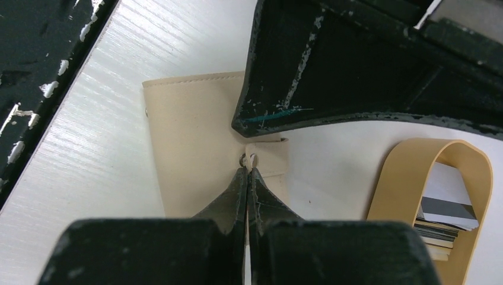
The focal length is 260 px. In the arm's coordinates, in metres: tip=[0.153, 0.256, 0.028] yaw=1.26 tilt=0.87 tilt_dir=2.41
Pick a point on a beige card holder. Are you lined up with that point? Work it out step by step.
Beige card holder: pixel (200, 148)
Spot straight below the gripper: (233, 165)
Gap right in the image ≈ -0.025 m
Gap up in the image ≈ 0.014 m
Image right, in the arm's axes = (cos(yaw), sin(yaw)) = (cos(1.26), sin(1.26)) = (0.306, 0.952)
Image up, in the arm's axes = (-sin(yaw), cos(yaw)) = (-0.952, 0.306)
Move = gap right · image right + gap up · image up = -0.025 · (0.306, 0.952) + 0.014 · (-0.952, 0.306) = (-0.021, -0.020) m
Goal = tip + move = (0.153, 0.256) + (-0.021, -0.020) = (0.132, 0.236) m
Distance to move = √((-0.021)² + (-0.020)²) = 0.029 m
Lined up (within 0.02 m)? 0.029 ≥ 0.02, so no
